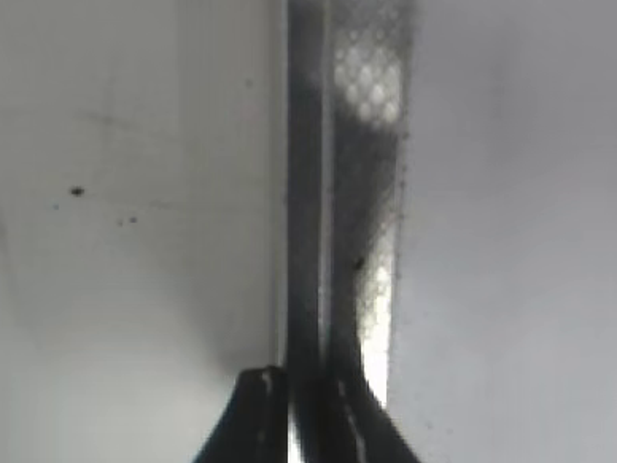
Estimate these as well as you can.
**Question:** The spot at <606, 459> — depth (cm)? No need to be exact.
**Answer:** 14 centimetres

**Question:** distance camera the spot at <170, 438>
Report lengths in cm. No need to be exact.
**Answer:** 13 centimetres

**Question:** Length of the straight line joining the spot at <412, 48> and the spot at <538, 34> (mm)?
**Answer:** 17 millimetres

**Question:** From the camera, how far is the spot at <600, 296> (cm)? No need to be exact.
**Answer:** 12 centimetres

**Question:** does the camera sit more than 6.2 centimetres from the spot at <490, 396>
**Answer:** yes

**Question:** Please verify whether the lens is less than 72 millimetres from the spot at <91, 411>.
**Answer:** no

